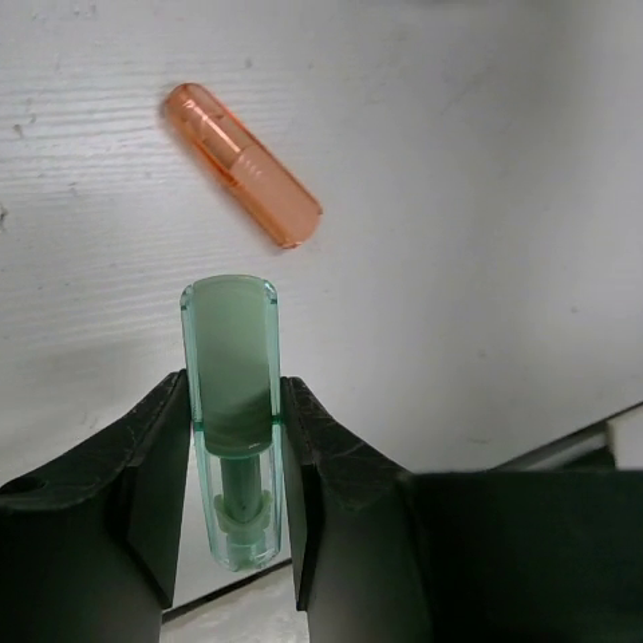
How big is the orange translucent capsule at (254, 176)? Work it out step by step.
Real size ≈ 8.5 cm
Edge pixels: (175, 88), (309, 236)
Size in the image = √((309 − 175)² + (236 − 88)²) = 200 px
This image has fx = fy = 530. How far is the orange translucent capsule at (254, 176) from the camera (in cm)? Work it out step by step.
Distance from the camera = focal length × real size ÷ size in the image = 530 × 8.5 ÷ 200 = 22.5 cm
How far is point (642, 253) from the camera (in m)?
0.378
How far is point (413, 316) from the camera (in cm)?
28.9
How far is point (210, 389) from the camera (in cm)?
13.6
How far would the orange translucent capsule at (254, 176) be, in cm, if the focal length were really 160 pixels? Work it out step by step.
Distance from the camera = focal length × real size ÷ size in the image = 160 × 8.5 ÷ 200 = 6.8 cm
